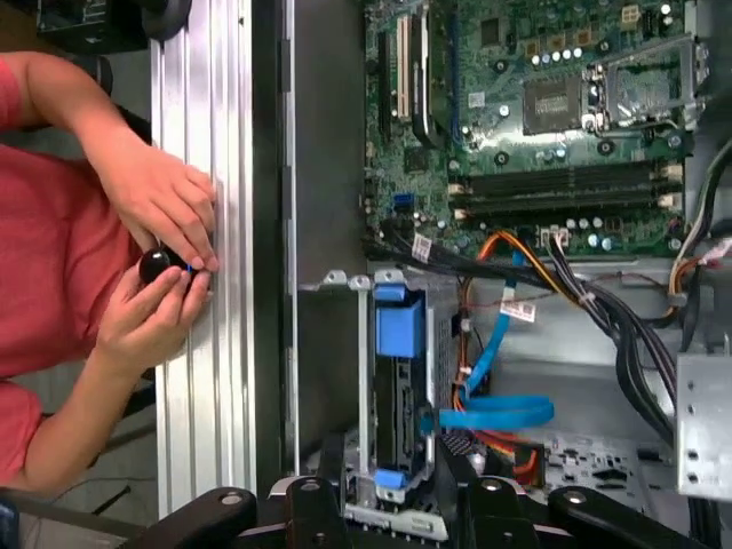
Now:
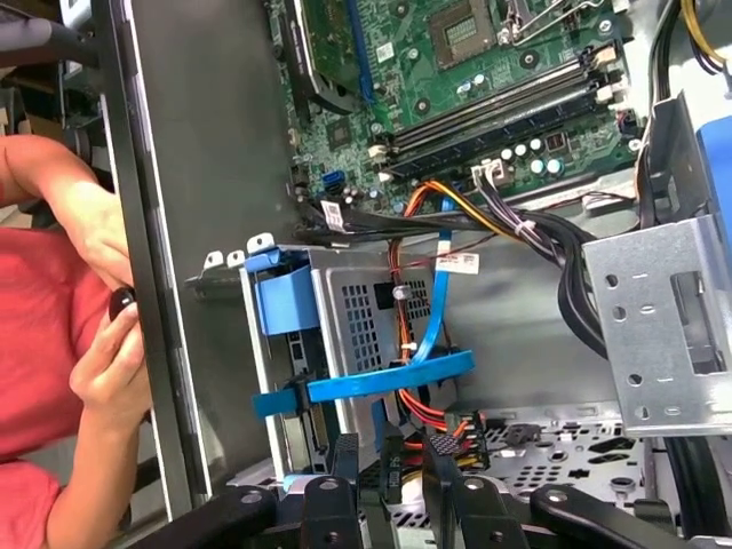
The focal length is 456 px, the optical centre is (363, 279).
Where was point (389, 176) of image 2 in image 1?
[463, 216]
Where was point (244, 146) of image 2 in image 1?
[337, 158]
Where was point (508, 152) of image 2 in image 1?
[572, 223]
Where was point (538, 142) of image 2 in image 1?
[599, 221]
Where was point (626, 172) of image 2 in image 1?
[660, 261]
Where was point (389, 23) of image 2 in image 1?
[486, 74]
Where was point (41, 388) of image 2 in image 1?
[32, 320]
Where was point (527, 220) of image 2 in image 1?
[589, 291]
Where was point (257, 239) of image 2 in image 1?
[387, 273]
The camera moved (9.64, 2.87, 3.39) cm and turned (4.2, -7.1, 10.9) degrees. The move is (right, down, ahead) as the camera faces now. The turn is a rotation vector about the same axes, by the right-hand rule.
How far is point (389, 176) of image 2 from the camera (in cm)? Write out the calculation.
Same point in image 1: (463, 216)
Lens distortion: small
Corrected for the turn = (463, 216) rotated by (-4.2, 7.1, -10.9) degrees = (512, 224)
Shift in x = 512 - 389 = 123 px
Pixels from centre = 512 - 363 = 149 px
Depth = (focal length · move right - pixels from centre · move ahead) / shift = (456 · 9.64 - 149 · 3.39) / 123 = (4395.84 - 505.11) / 123 = 3890.73 / 123 = 31.6 cm
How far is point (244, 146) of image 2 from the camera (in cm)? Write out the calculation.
Same point in image 1: (337, 158)
Lens distortion: small
Corrected for the turn = (337, 158) rotated by (-4.2, 7.1, -10.9) degrees = (374, 195)
Shift in x = 374 - 244 = 130 px
Pixels from centre = 374 - 363 = 11 px
Depth = (focal length · move right - pixels from centre · move ahead) / shift = (456 · 9.64 - 11 · 3.39) / 130 = (4395.84 - 37.29) / 130 = 4358.55 / 130 = 33.5 cm
